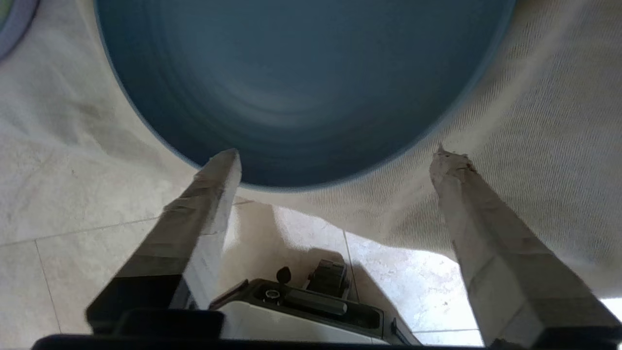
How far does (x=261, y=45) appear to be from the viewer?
159mm

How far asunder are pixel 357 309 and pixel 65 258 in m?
0.871

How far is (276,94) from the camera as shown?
16.3 centimetres

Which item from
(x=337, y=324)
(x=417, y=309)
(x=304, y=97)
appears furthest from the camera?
(x=417, y=309)

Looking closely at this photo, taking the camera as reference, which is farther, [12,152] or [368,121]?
[12,152]

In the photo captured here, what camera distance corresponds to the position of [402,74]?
0.141 metres

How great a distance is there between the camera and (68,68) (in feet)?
0.600

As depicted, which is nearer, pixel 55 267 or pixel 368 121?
pixel 368 121

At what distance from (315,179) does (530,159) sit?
0.096m

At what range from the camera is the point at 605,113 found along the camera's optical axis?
11.3 cm

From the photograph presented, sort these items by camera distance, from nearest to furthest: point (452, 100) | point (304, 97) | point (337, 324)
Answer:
point (452, 100) → point (304, 97) → point (337, 324)

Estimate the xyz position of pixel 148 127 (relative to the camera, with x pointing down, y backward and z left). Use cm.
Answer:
(-2.6, -16.4, 8.8)

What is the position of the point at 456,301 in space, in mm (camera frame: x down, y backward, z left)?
(251, -616, -284)

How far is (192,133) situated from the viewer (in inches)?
6.68

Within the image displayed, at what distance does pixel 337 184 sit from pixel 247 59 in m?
0.082

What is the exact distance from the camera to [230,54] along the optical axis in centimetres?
16.4

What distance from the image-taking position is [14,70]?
196 mm

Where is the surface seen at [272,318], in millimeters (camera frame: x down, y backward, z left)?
(212, -460, 61)

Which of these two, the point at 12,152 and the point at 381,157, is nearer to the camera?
the point at 381,157

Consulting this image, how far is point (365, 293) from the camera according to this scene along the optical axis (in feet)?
2.167

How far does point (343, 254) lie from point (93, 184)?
0.676 meters

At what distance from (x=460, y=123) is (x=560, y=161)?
0.147ft

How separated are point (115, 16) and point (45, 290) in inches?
43.76
